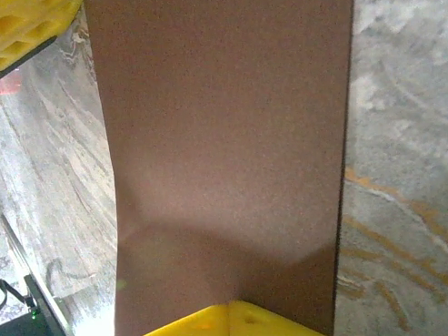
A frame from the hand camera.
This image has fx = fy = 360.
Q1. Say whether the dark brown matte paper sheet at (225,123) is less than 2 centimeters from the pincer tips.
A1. No

